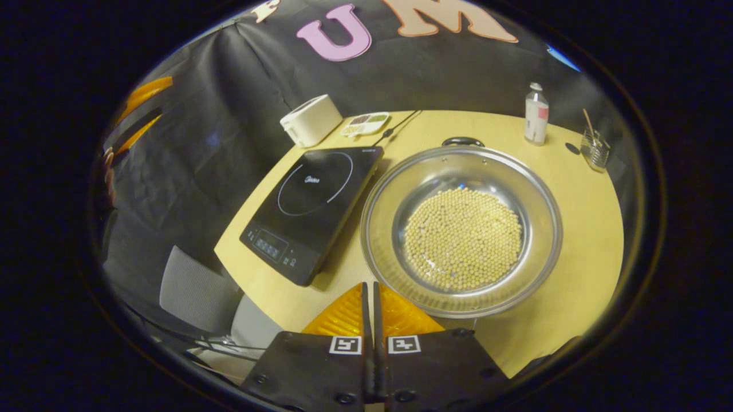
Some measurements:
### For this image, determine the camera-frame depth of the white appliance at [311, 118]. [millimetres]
The depth is 550 millimetres.

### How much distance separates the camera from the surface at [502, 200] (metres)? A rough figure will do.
It's about 0.24 metres away.

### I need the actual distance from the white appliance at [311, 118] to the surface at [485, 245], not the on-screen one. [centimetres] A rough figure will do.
It's about 65 centimetres.

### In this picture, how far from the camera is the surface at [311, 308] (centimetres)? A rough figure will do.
About 24 centimetres.

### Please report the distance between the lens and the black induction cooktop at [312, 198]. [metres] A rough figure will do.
Maybe 0.33 metres.

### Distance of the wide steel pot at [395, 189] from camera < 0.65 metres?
yes

